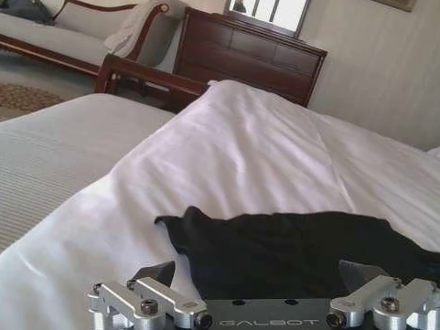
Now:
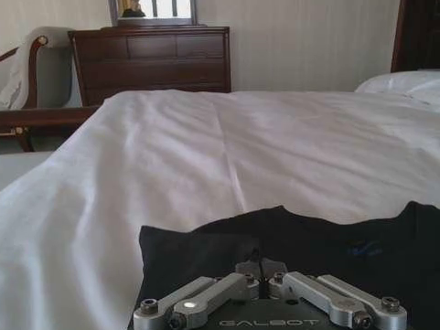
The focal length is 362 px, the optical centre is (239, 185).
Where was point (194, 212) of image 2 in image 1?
[317, 200]
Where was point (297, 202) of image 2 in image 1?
[391, 223]
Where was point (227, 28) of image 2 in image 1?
[324, 53]
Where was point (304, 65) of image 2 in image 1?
[379, 109]
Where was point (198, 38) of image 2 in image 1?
[295, 52]
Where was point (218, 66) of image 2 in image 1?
[303, 83]
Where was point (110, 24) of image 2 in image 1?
[221, 11]
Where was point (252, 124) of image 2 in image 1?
[347, 150]
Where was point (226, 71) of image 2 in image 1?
[309, 90]
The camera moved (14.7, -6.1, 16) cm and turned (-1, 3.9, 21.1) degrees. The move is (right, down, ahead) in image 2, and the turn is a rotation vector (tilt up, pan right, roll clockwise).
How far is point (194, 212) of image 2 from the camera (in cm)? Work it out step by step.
Match in image 1: (317, 200)
Lens distortion: small
With the camera's turn undone = (317, 200) rotated by (1, -3.9, -21.1) degrees = (291, 169)
Parallax in x = 291 - 194 = 97 px
Pixels from centre = 291 - 239 = 52 px
Depth = (focal length * move right - pixels from centre * move ahead) / parallax = (362 * 14.7 - 52 * 16) / 97 = (5321.4 - 832) / 97 = 4489.4 / 97 = 46.3 cm
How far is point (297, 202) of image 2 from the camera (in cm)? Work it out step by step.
Match in image 1: (391, 223)
Lens distortion: small
With the camera's turn undone = (391, 223) rotated by (1, -3.9, -21.1) degrees = (365, 165)
Parallax in x = 365 - 297 = 68 px
Pixels from centre = 365 - 239 = 126 px
Depth = (focal length * move right - pixels from centre * move ahead) / parallax = (362 * 14.7 - 126 * 16) / 68 = (5321.4 - 2016) / 68 = 3305.4 / 68 = 48.6 cm
